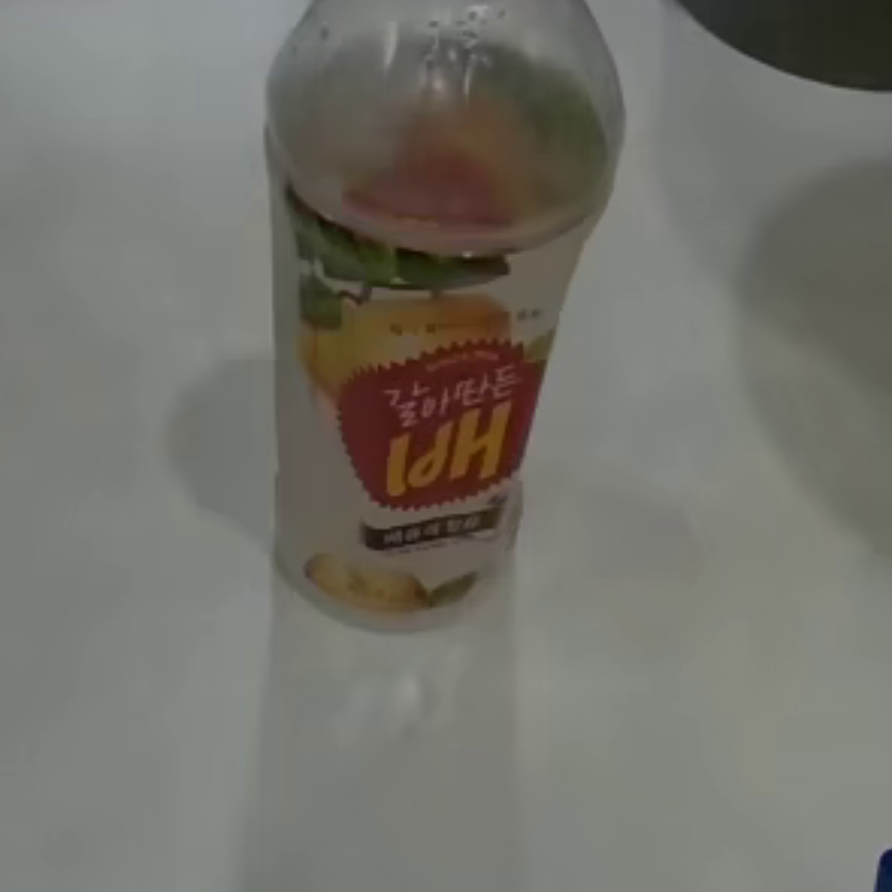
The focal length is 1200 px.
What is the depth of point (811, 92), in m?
0.482
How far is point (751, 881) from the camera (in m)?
0.301
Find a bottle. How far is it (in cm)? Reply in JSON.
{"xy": [439, 146], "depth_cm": 19.9}
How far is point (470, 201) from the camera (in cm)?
20.5
